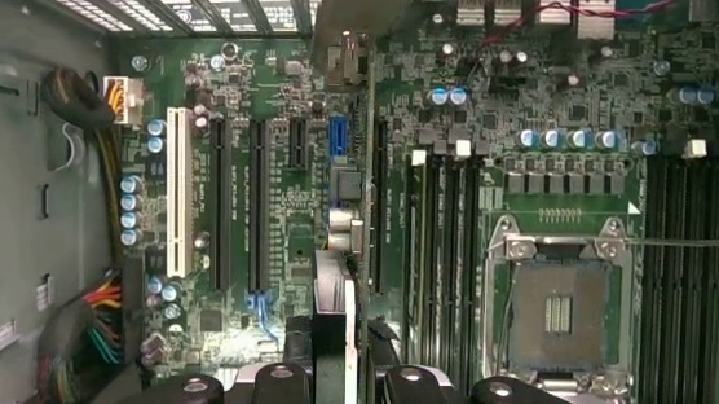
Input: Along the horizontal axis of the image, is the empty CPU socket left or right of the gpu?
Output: right
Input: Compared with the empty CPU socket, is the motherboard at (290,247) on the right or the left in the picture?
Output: left
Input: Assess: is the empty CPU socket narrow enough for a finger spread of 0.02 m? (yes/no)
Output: no
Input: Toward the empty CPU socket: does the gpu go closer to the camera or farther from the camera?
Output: farther
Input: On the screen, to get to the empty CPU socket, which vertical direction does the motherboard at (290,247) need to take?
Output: down
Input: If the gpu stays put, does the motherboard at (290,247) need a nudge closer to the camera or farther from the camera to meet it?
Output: closer
